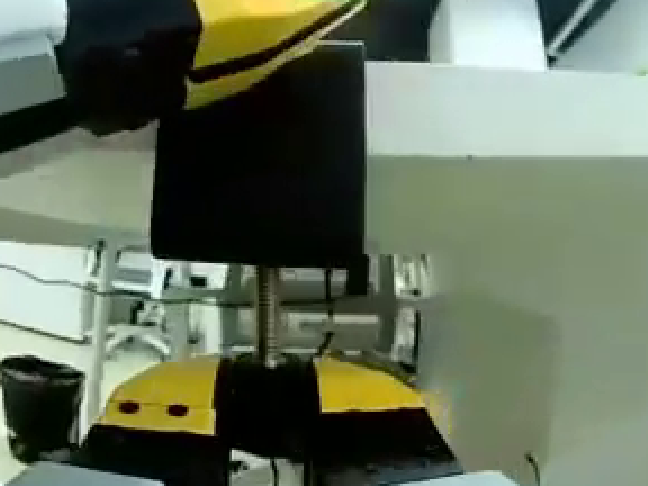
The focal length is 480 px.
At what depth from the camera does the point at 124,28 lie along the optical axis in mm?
55

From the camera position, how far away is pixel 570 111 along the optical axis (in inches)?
4.32

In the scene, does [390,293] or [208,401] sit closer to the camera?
[208,401]

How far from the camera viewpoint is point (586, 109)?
11.0 cm

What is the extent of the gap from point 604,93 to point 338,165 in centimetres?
7.7

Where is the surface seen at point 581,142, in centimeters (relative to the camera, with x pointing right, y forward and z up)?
(6.8, 11.0, 2.2)

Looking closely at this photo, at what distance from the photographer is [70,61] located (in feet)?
0.176

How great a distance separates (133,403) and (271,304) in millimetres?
41

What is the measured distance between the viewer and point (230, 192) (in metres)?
0.105

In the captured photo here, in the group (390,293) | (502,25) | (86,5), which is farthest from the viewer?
(502,25)

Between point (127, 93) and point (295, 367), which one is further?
point (295, 367)

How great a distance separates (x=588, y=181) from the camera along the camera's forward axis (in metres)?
0.135

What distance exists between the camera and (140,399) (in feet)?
0.288

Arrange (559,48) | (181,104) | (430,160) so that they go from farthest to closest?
(559,48) → (430,160) → (181,104)

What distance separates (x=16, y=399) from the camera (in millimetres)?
1132

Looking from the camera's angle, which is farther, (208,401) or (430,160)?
(430,160)

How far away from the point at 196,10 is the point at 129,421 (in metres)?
0.073

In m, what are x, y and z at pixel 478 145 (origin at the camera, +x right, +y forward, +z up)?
(0.038, 0.110, 0.022)

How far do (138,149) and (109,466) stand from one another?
0.251ft

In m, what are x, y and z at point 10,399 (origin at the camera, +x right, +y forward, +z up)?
(-0.880, 1.132, -0.521)

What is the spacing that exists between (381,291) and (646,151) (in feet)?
4.255

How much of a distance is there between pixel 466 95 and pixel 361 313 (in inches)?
51.37

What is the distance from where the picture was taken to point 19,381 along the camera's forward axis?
44.49 inches
